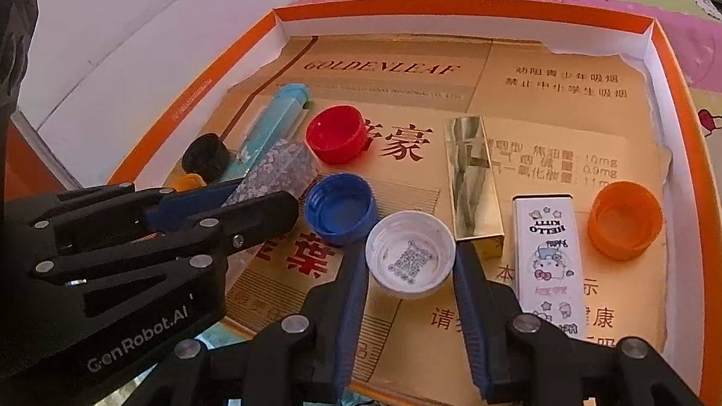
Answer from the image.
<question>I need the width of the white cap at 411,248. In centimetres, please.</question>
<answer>Close to 3.0 centimetres.</answer>
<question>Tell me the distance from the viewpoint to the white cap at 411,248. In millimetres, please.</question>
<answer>The depth is 124 millimetres.</answer>
